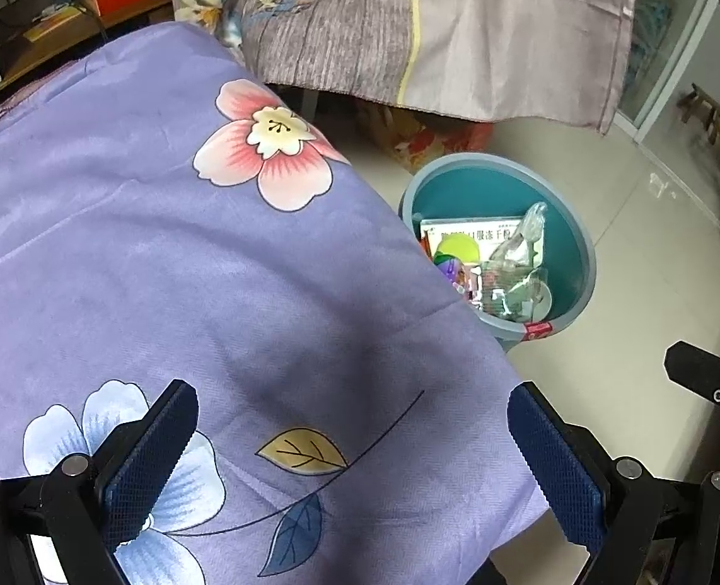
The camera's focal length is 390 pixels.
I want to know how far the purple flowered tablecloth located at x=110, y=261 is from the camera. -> 0.259 m
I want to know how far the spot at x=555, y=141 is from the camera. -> 1.180 m
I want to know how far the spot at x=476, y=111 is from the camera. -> 0.573 m
